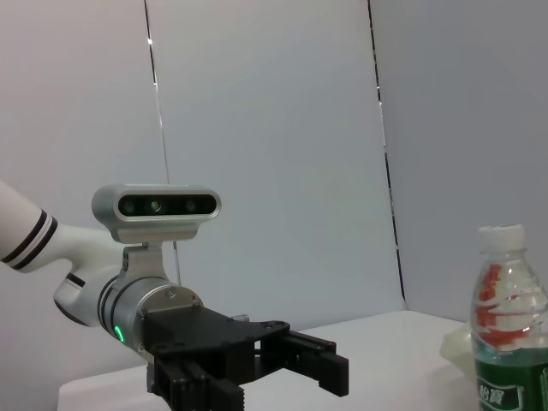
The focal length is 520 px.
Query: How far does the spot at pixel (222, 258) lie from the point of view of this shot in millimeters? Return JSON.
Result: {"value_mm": 854}
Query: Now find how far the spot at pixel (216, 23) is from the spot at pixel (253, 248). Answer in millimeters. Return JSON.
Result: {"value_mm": 380}
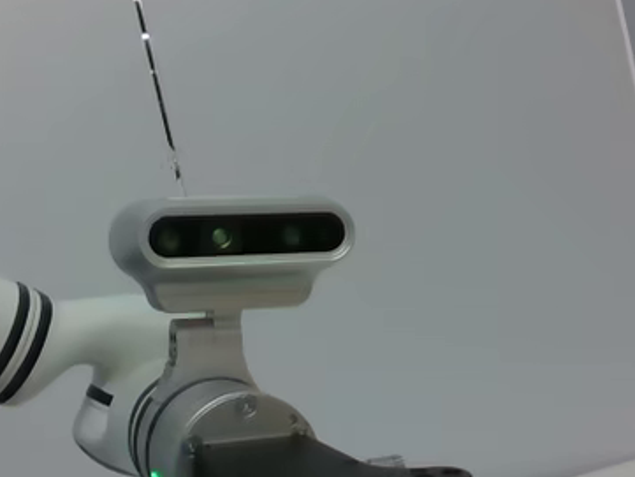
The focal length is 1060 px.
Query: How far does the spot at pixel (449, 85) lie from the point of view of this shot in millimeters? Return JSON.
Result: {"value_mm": 891}
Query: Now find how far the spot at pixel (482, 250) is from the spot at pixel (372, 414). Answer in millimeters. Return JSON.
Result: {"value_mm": 164}
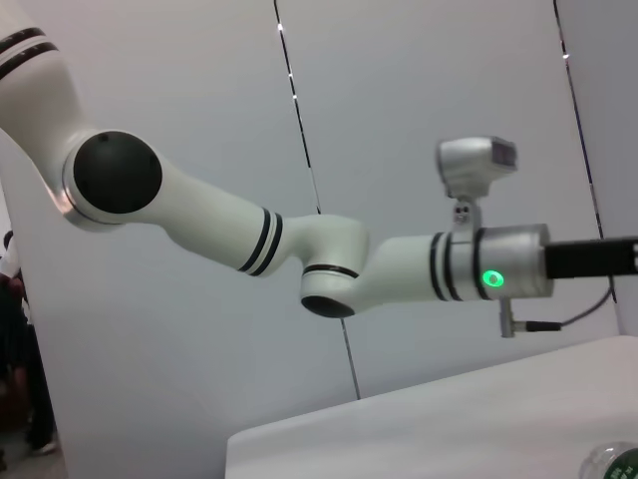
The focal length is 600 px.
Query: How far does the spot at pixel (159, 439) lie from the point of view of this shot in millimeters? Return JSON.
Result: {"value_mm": 835}
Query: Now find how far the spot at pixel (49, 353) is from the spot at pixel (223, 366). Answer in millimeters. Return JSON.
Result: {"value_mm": 232}
